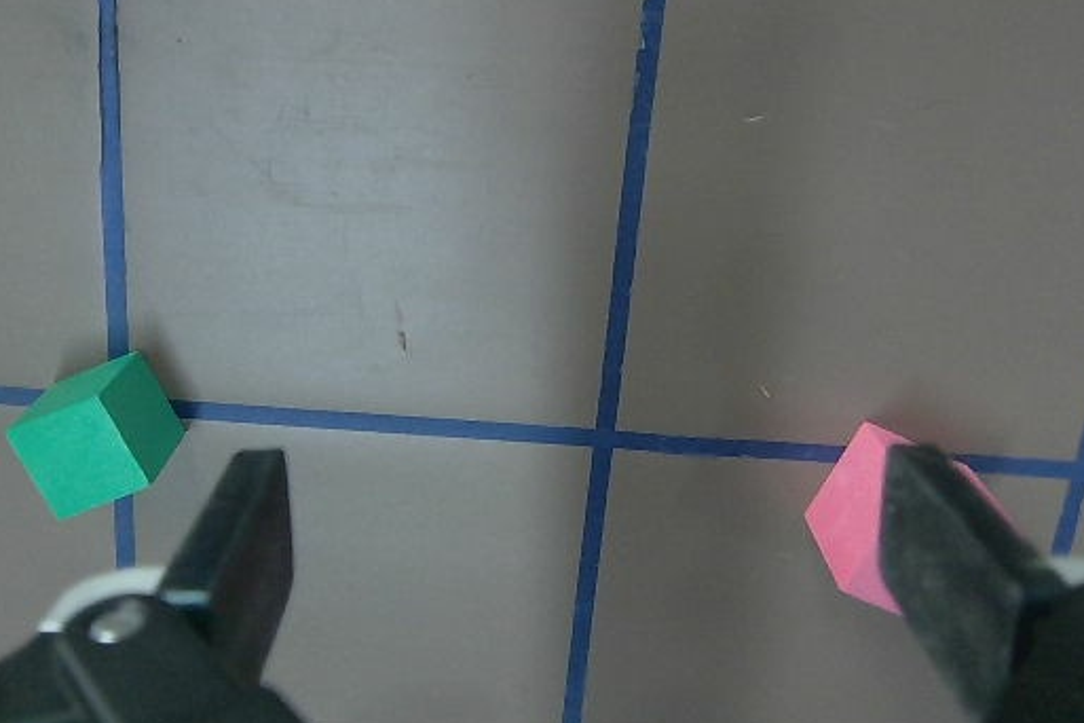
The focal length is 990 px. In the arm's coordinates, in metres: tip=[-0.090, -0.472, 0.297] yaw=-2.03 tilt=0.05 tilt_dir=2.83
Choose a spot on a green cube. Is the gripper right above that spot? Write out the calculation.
Green cube: pixel (91, 434)
Spot straight below the gripper: (548, 142)
Gap right in the picture ≈ -0.203 m
Gap up in the picture ≈ -0.118 m
Picture right, in the arm's axes = (cos(yaw), sin(yaw)) = (cos(-2.03), sin(-2.03)) = (-0.443, -0.896)
Picture up, in the arm's axes = (-sin(yaw), cos(yaw)) = (0.896, -0.443)
Move = gap right · picture right + gap up · picture up = -0.203 · (-0.443, -0.896) + (-0.118) · (0.896, -0.443) = (-0.016, 0.234) m
Goal = tip + move = (-0.090, -0.472) + (-0.016, 0.234) = (-0.106, -0.238) m
Length of the move = √((-0.016)² + 0.234²) = 0.235 m
Lined up (within 0.02 m)? 0.235 ≥ 0.02, so no
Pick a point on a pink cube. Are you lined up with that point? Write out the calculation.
Pink cube: pixel (854, 508)
Spot straight below the gripper: (548, 142)
Gap right in the picture ≈ 0.138 m
Gap up in the picture ≈ -0.166 m
Picture right, in the arm's axes = (cos(yaw), sin(yaw)) = (cos(-2.03), sin(-2.03)) = (-0.443, -0.896)
Picture up, in the arm's axes = (-sin(yaw), cos(yaw)) = (0.896, -0.443)
Move = gap right · picture right + gap up · picture up = 0.138 · (-0.443, -0.896) + (-0.166) · (0.896, -0.443) = (-0.210, -0.050) m
Goal = tip + move = (-0.090, -0.472) + (-0.210, -0.050) = (-0.300, -0.522) m
Length of the move = √((-0.210)² + (-0.050)²) = 0.216 m
Lined up (within 0.02 m)? 0.216 ≥ 0.02, so no
